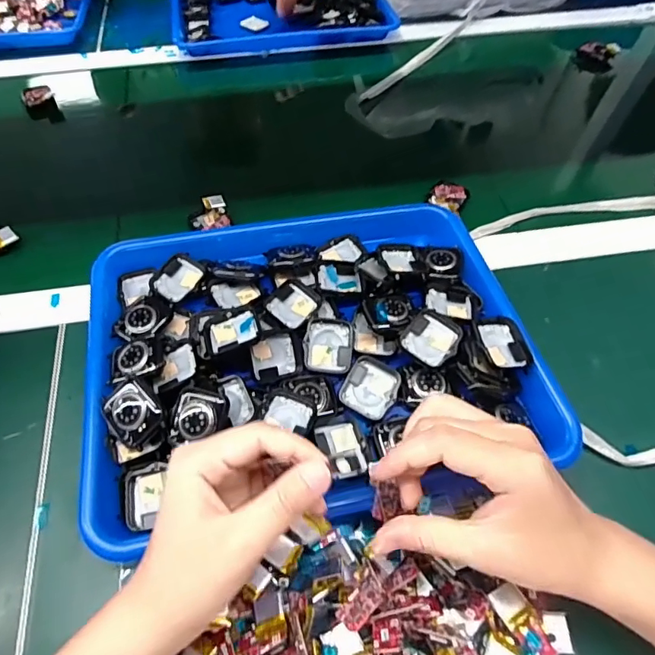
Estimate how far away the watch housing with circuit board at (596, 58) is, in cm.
66.7
